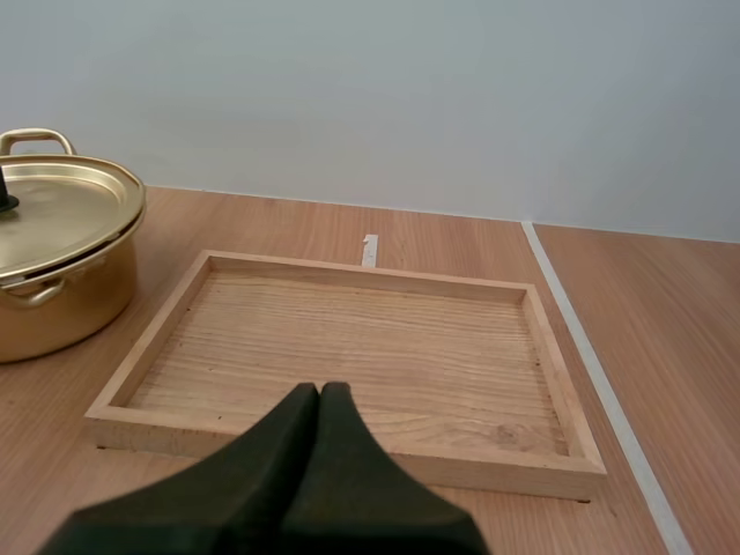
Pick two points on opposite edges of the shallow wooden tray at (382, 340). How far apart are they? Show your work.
Real size ≈ 26.1 cm
Opposite edges: (134, 346), (576, 395)
Apparent size = √((576 − 134)² + (395 − 346)²) = 445 px
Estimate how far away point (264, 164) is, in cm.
46.6
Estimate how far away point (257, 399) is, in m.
0.259
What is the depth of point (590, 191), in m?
0.463
